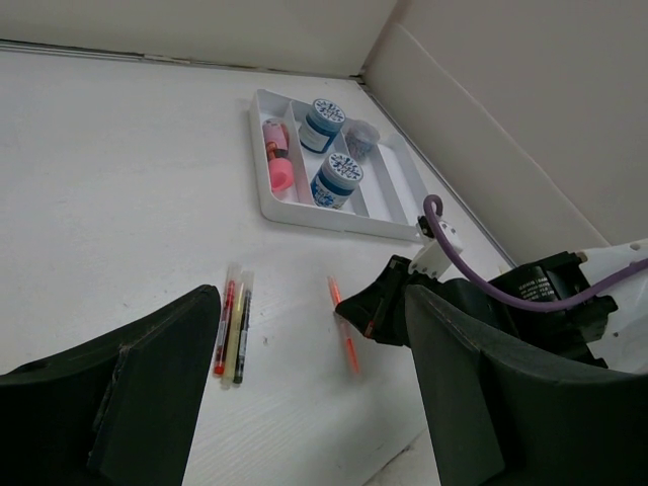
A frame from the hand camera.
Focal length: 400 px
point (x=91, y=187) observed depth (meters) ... 0.47
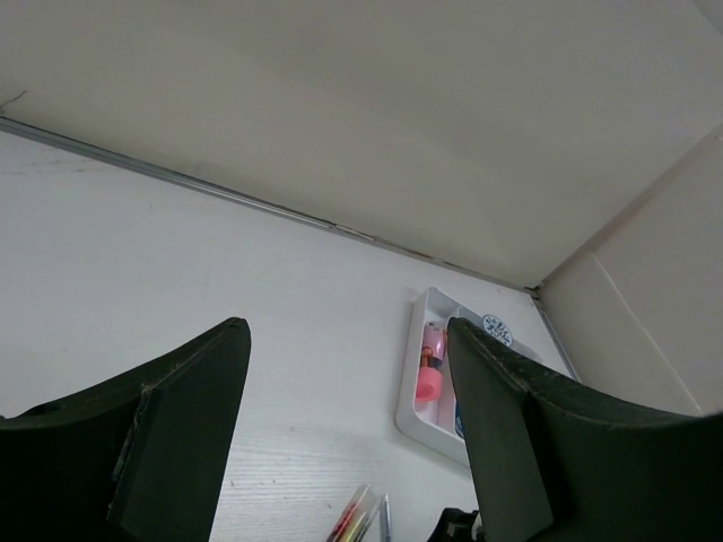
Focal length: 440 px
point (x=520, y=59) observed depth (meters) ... 0.63
